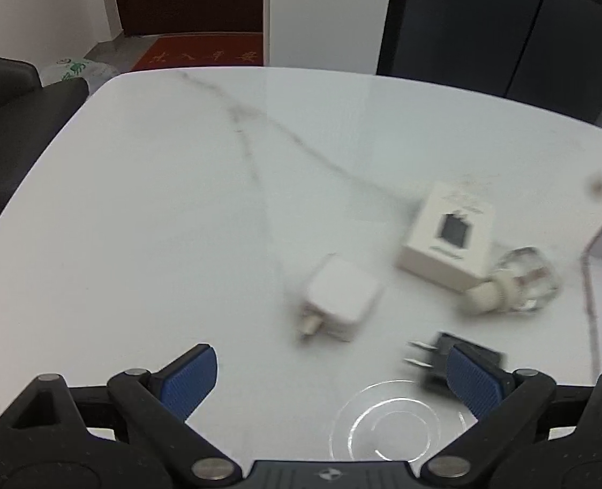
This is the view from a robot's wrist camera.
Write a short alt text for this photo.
A robot gripper faces a white marble-look table holding plug adapters, a small box and a clear glass-like bottle.
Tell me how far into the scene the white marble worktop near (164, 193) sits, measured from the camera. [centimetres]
31.6
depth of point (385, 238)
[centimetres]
29.2
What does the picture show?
It shows a gripper's view of a white marble-look table with a few small items on it, including a white adapter, a black plug and a white box.
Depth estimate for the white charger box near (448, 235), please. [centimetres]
26.2
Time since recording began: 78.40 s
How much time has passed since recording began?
78.40 s have passed since recording began.
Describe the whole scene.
A black gripper with blue pads reaches over a white table with grey veins. On the table are a white adapter, a black plug, a small white box and a clear faceted container with a pale cap. Behind the table are a dark seat, a red mat with writing on it and dark cabinet-like panels.
